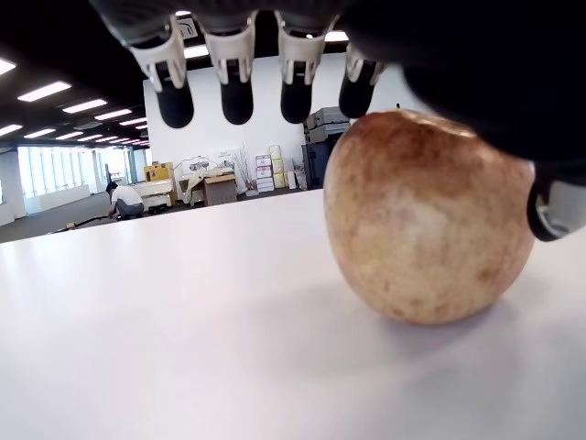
The spot at pixel (331, 127) lies at roughly 17.6 ft from the camera.
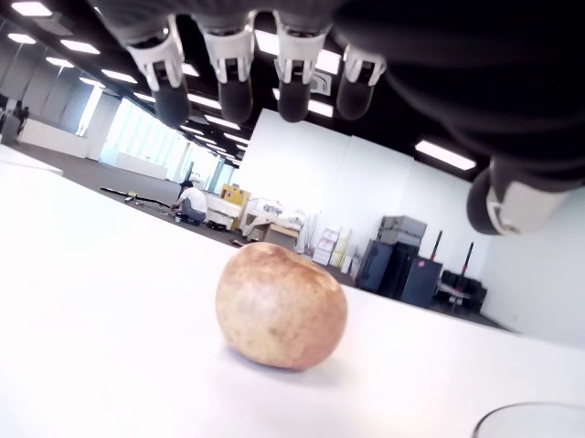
The apple @ (281, 304) lies at roughly 0.7 ft from the camera.
